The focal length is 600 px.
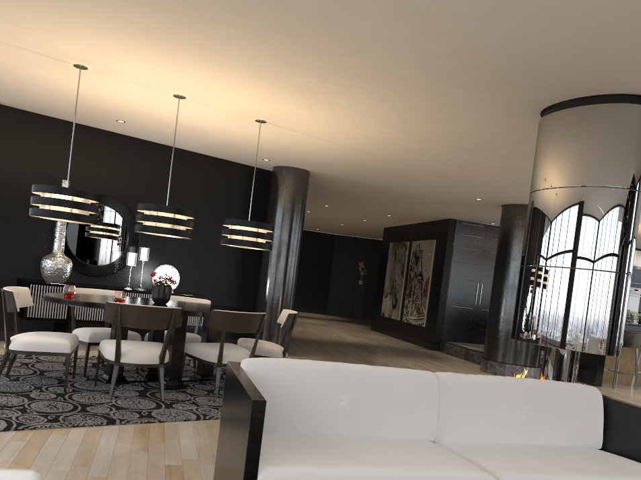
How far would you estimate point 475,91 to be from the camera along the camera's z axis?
462cm

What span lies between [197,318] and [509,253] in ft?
16.3

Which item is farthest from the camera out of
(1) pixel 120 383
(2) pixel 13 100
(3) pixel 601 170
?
(2) pixel 13 100

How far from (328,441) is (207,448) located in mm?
1591

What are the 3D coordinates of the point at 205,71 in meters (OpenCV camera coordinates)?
(-0.92, -1.35, 4.94)

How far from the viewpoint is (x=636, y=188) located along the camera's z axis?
423cm

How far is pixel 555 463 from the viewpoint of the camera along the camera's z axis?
2515 millimetres

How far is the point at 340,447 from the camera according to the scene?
2391 millimetres

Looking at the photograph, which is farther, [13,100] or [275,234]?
[275,234]

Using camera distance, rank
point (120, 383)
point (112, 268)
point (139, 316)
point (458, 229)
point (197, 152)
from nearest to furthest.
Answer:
point (139, 316), point (120, 383), point (112, 268), point (197, 152), point (458, 229)

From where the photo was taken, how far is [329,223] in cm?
1665

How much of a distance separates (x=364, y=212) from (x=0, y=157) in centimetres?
762

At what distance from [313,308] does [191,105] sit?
14378 mm

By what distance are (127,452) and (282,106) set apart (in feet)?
11.2

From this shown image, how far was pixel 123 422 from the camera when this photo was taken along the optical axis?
13.5 feet

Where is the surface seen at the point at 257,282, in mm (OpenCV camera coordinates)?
(-961, 653, 9106)

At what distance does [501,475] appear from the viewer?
229cm

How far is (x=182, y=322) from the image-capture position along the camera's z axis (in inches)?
215

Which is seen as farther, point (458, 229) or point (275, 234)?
point (458, 229)

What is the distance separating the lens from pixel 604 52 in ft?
12.0

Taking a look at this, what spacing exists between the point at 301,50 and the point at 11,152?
4487 millimetres

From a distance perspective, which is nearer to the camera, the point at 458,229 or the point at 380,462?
the point at 380,462

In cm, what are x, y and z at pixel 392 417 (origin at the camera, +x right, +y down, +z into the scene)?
(34, 83, 273)
